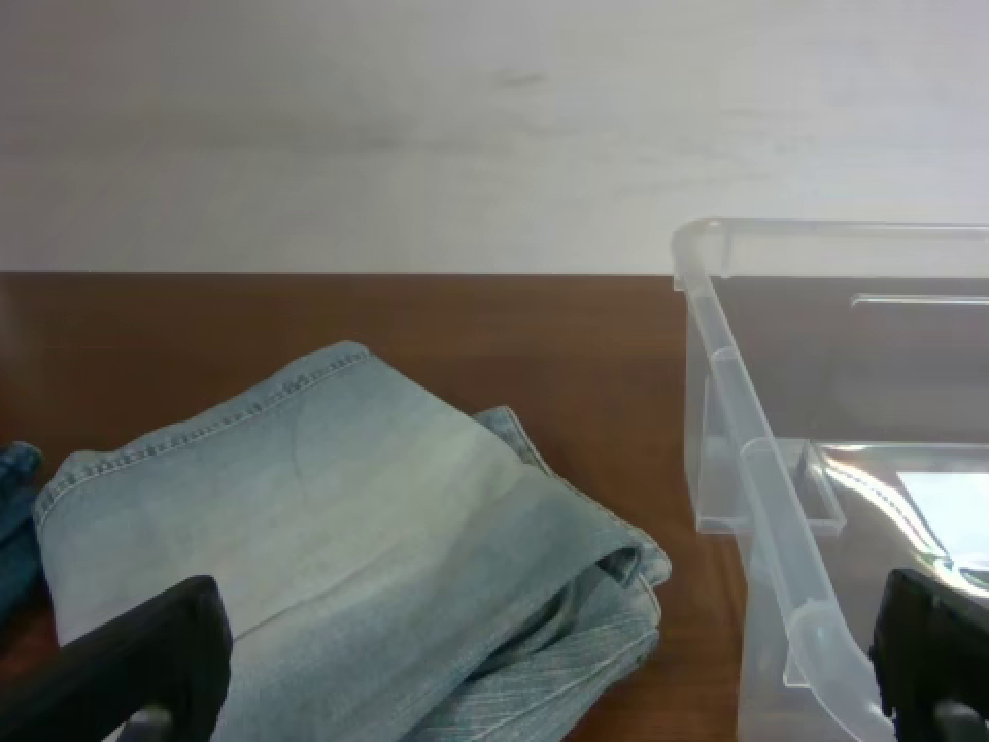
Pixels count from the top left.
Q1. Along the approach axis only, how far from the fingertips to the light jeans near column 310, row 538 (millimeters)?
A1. Something like 165 millimeters.

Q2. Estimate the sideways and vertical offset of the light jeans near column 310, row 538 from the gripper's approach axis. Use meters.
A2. You'd move 0.112 meters left and 0.127 meters down.

